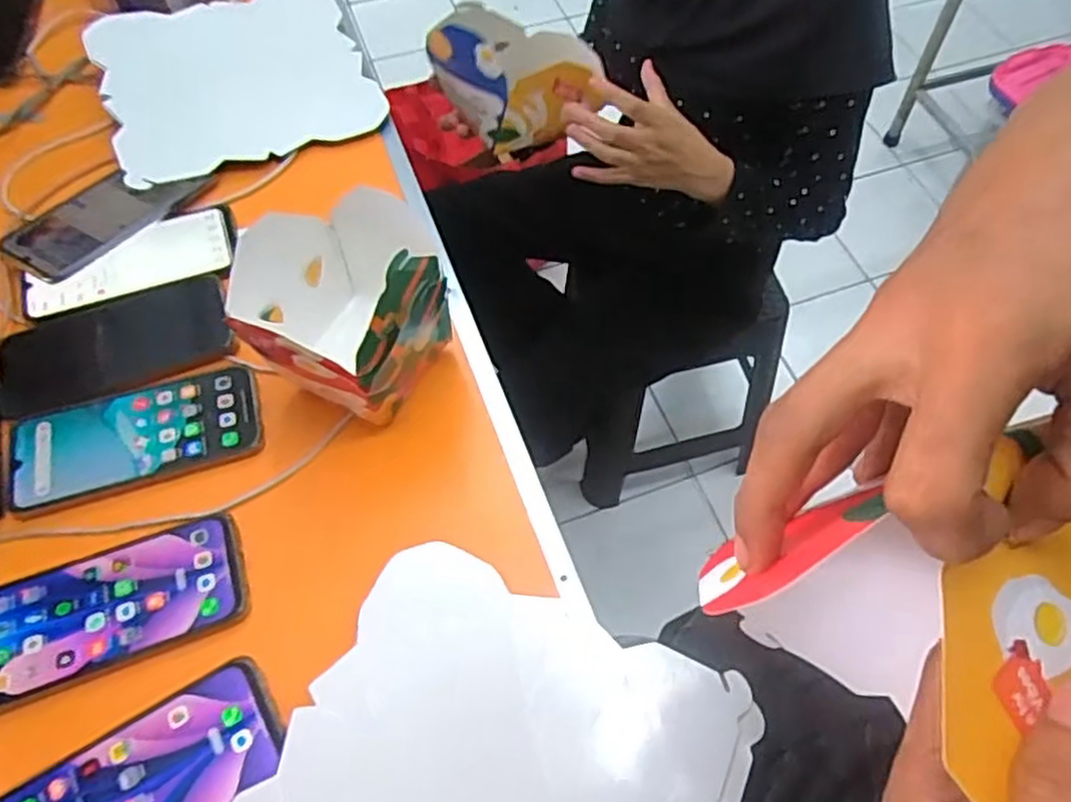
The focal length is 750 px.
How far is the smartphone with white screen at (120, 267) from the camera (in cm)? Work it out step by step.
Opposite edges: (21, 289), (234, 236)
Physical span across the line of sight ≈ 18.2 cm
Apparent span = √((234 − 21)² + (289 − 236)²) = 219 px
Distance from the camera = focal length × physical span / apparent span = 750 × 18.2 / 219 = 62.3 cm
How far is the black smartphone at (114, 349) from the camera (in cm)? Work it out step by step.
Opposite edges: (0, 380), (226, 316)
Physical span across the line of sight ≈ 18.5 cm
Apparent span = √((226 − 0)² + (380 − 316)²) = 235 px
Distance from the camera = focal length × physical span / apparent span = 750 × 18.5 / 235 = 59.0 cm
